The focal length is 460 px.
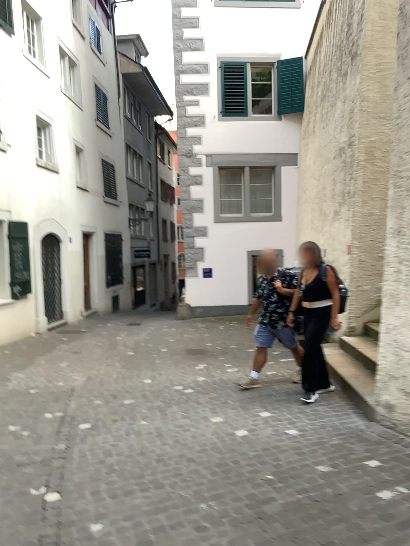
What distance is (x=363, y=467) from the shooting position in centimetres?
306

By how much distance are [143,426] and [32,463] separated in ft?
3.52

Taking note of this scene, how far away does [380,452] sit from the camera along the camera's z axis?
3273mm

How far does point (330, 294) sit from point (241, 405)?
148cm

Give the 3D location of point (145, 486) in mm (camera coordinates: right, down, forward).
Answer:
(-419, 1560, 3242)

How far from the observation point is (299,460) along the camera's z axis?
328 centimetres

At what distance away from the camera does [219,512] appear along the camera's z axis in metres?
2.76

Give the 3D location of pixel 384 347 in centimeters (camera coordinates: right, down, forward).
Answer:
(153, 68, 387)

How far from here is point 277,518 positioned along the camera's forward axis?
2.61 meters

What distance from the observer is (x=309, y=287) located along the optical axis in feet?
15.5

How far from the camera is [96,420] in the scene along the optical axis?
16.2ft

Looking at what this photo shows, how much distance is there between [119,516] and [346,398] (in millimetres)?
2511

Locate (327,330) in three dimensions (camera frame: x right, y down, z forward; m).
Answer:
(1.26, 0.65, 4.68)

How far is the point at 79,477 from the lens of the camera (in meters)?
3.54

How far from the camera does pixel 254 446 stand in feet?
12.0
